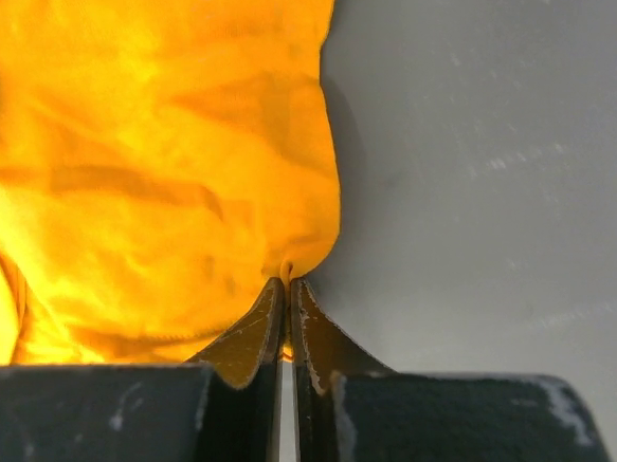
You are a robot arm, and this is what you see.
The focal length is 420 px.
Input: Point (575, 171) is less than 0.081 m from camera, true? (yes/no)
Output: No.
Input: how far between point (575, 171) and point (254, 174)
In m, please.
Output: 0.095 m.
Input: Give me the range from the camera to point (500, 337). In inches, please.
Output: 5.9 in.
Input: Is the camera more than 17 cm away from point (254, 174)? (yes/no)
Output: No.
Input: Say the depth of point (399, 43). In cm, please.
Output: 11.8 cm.
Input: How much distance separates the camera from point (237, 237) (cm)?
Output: 13.5 cm.
